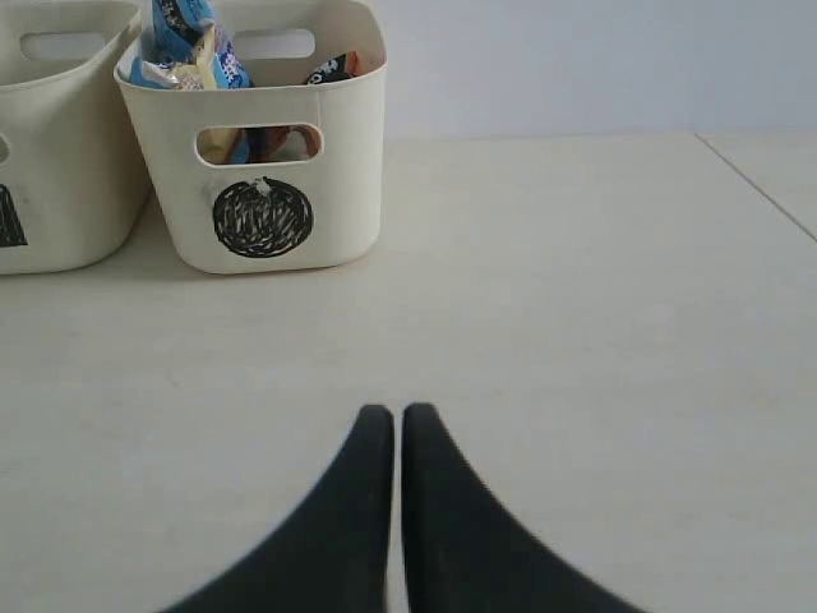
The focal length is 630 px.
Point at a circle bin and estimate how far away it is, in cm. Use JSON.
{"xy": [285, 216], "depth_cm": 43.5}
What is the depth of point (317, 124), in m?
0.395
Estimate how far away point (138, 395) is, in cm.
37.0
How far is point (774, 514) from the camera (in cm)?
30.4
